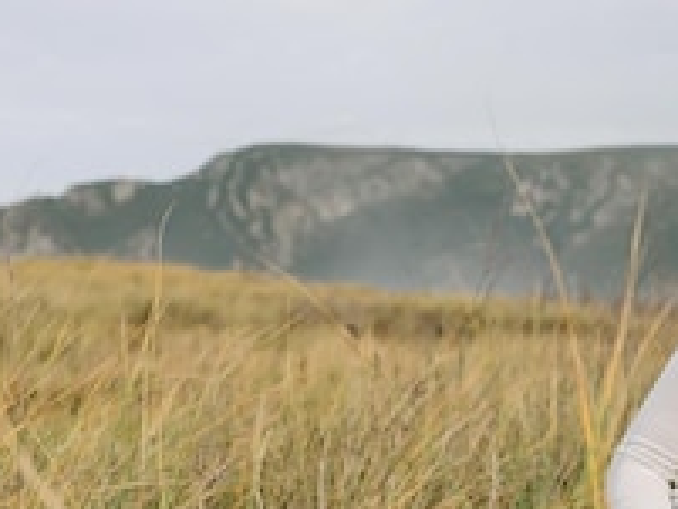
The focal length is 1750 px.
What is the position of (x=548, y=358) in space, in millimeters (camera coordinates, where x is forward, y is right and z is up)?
(5465, 658, -328)

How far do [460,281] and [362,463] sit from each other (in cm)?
90

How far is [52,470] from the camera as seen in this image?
3265 mm

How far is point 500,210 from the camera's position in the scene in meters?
3.55

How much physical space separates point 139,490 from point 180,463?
0.79 feet

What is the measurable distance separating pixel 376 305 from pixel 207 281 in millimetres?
2329

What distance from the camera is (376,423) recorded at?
12.9 ft

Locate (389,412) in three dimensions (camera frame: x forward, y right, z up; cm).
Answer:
(402, 12, -37)

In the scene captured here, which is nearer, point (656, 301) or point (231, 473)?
point (231, 473)

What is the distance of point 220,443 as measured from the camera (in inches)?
155

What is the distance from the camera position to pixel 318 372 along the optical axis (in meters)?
6.12

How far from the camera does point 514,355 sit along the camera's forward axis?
5683 millimetres

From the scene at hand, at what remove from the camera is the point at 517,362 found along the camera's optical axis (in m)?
5.92

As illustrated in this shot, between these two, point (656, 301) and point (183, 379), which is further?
point (656, 301)

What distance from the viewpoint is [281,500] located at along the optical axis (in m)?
3.64

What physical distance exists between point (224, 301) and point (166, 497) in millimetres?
15310

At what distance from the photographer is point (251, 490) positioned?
11.9 feet

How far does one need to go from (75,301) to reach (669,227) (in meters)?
11.9

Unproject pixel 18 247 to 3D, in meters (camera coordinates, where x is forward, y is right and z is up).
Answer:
(4.36, -0.78, 0.01)

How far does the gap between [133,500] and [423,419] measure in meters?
0.95
